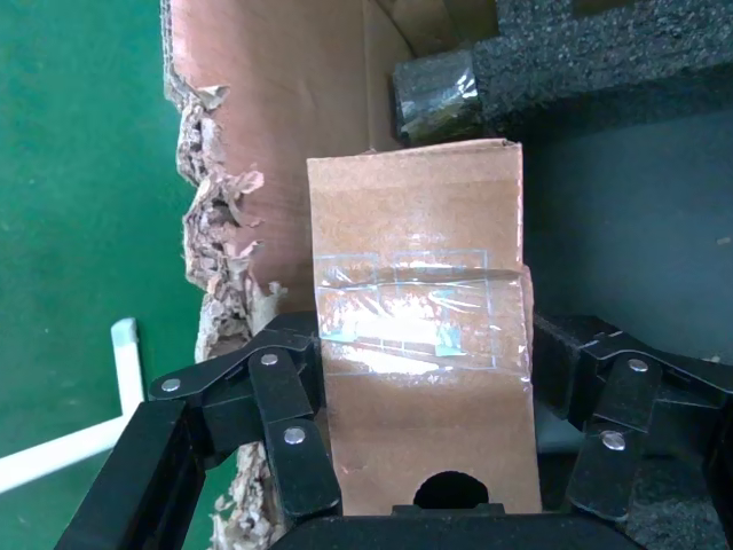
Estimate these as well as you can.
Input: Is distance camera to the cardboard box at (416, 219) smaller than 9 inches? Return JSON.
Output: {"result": true}
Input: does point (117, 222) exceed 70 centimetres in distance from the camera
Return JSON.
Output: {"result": false}
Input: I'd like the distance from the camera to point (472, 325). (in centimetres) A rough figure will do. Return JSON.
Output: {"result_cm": 13}
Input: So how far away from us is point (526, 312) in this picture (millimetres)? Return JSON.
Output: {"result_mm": 131}
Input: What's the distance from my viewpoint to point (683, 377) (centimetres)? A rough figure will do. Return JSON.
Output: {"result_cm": 11}
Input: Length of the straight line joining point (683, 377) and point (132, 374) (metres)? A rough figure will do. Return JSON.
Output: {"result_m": 0.45}
